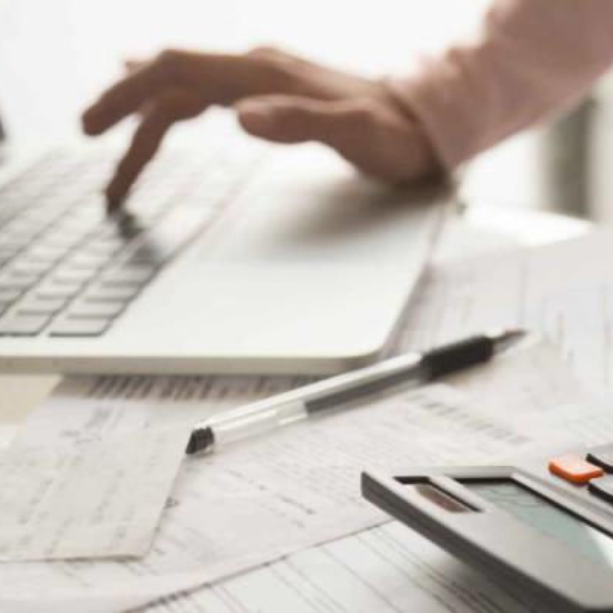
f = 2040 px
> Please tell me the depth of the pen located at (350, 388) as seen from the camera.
Maybe 0.77 m.
